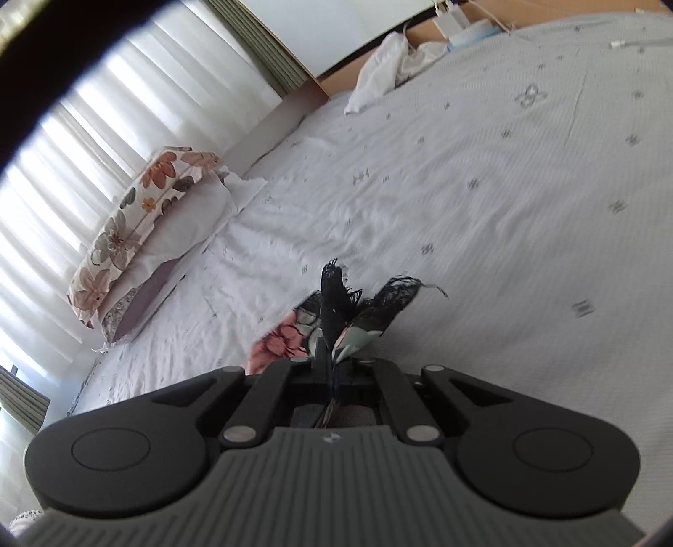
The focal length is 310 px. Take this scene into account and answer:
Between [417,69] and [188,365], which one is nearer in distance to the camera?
[188,365]

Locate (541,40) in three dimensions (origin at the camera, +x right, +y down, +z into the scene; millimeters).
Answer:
(362, -389, 344)

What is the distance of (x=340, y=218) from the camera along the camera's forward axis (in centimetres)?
42.4

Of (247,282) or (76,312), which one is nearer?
(247,282)

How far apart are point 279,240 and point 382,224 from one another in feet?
0.76

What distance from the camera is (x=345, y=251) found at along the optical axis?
0.36m

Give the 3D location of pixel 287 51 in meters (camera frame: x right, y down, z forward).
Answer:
(-0.209, -1.007, 1.225)

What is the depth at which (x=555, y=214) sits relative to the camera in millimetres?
187

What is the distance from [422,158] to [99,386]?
1.31 metres

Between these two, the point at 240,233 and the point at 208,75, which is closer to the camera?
the point at 240,233

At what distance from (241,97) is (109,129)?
0.67 meters

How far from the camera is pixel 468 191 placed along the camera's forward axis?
27.4cm

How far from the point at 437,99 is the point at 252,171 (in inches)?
41.63

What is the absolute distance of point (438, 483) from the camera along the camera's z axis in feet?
0.13

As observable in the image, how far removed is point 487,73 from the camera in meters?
0.40

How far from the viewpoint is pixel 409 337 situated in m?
0.22

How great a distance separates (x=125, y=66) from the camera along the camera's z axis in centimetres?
103.4

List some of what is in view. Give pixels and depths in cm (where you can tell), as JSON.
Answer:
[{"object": "pants", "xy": [290, 337]}, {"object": "curtains", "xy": [105, 105], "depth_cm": 104.2}, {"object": "floral pillow", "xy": [126, 227], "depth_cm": 83.8}]
